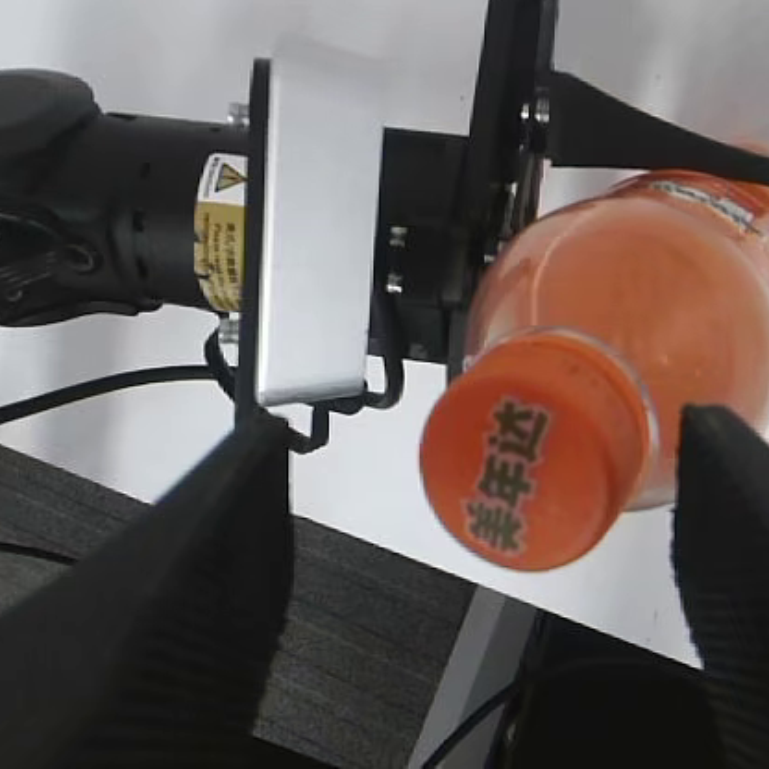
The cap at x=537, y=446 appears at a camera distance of 12.8cm.
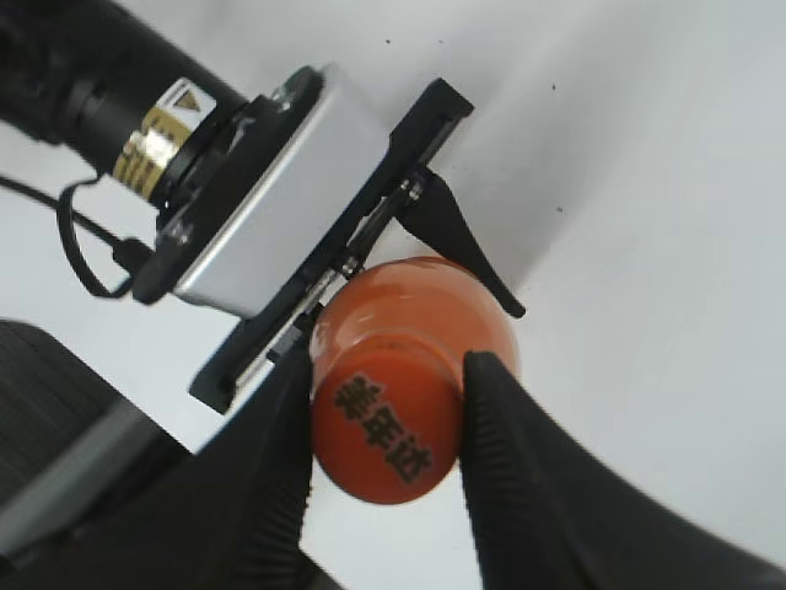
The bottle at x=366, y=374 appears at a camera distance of 11.0cm.
